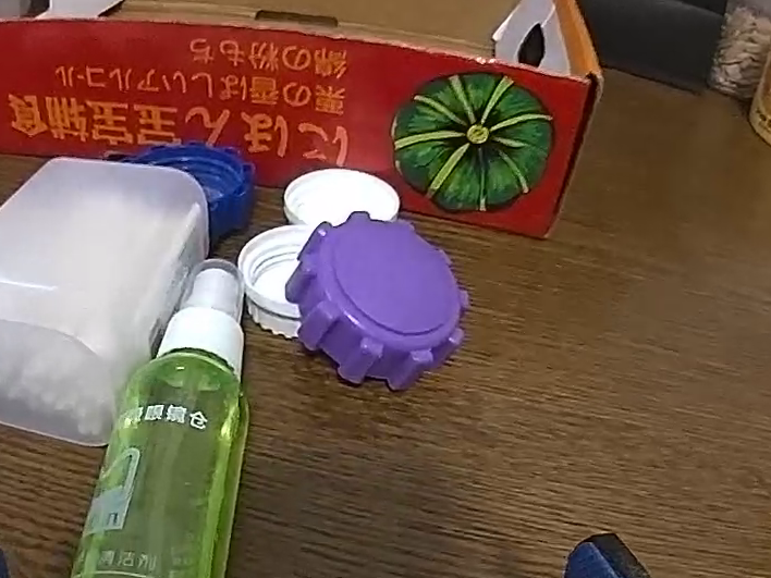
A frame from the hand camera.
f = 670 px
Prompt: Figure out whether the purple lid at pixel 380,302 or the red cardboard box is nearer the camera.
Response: the purple lid

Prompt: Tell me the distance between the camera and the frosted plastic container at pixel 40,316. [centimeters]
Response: around 15.2 centimeters

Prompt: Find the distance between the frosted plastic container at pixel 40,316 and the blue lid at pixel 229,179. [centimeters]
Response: around 10.6 centimeters

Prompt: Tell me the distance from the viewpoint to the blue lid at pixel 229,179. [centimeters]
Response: around 23.6 centimeters

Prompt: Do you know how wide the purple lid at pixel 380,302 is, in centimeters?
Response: around 5.0 centimeters

